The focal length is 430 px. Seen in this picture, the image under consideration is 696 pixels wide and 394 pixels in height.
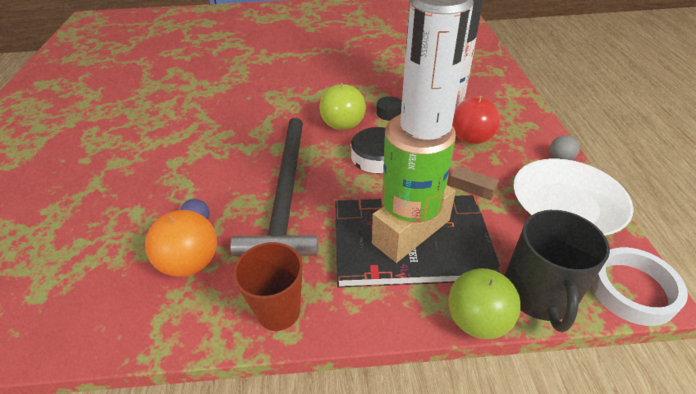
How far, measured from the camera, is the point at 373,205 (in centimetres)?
61.1

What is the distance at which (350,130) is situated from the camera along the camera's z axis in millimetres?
767

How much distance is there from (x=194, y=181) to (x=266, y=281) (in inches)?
10.09

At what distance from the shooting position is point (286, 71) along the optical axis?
0.926 metres

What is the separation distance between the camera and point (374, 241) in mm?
553

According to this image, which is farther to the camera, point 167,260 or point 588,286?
point 167,260

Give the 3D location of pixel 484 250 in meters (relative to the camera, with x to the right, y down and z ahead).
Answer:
(0.173, 0.068, 0.550)

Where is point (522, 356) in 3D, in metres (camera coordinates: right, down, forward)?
(0.485, 0.444, 1.209)

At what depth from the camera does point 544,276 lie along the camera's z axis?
451mm

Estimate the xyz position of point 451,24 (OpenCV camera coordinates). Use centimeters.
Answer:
(8.5, -14.1, 35.5)

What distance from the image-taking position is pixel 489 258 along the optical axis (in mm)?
542

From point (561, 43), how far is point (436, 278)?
2544 millimetres

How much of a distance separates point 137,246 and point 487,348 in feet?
1.517

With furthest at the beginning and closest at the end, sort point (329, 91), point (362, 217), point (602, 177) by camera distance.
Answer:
point (329, 91) → point (602, 177) → point (362, 217)

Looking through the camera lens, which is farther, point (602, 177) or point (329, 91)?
point (329, 91)

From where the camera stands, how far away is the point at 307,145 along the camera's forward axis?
73.9 cm

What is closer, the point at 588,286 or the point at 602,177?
the point at 588,286

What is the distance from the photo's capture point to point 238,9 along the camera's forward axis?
46.31 inches

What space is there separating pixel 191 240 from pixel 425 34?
34.2 centimetres

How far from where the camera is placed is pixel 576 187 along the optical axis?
0.646 metres

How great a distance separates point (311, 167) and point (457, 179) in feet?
0.751

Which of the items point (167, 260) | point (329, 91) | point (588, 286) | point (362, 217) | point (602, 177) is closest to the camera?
point (588, 286)

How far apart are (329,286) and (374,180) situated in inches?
8.05
